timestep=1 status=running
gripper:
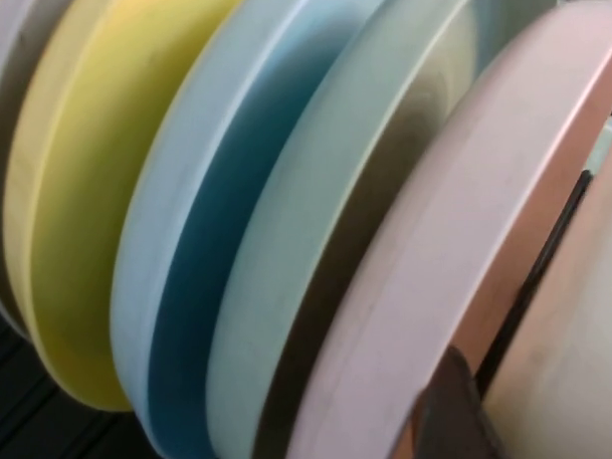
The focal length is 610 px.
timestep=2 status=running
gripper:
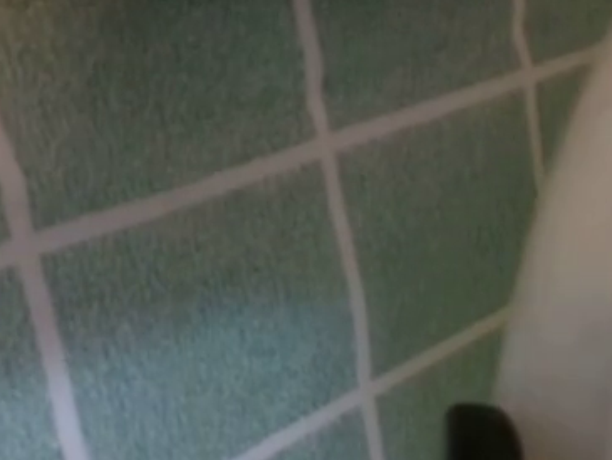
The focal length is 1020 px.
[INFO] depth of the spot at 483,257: 18.1 cm
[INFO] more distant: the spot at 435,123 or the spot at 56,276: The spot at 435,123
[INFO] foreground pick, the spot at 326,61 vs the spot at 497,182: The spot at 326,61
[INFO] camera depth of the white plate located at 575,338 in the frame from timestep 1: 9.7 cm
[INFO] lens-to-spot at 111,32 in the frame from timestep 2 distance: 12.9 cm
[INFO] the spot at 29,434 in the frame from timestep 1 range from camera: 26.7 cm
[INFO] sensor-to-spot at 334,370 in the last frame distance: 15.6 cm
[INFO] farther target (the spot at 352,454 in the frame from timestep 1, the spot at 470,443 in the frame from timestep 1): The spot at 352,454 in the frame from timestep 1
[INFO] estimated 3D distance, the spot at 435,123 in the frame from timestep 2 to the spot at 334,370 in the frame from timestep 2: 4.6 cm
